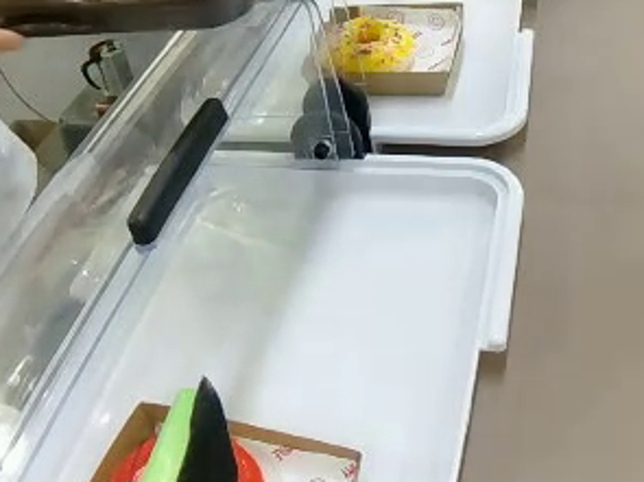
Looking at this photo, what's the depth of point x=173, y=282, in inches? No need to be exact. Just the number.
23
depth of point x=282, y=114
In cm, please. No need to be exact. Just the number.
68
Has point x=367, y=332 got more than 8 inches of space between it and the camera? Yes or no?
Yes.
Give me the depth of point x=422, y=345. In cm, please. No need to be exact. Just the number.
50
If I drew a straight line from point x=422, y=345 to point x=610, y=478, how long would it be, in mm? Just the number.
147
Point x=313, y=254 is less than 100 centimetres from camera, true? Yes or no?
Yes.
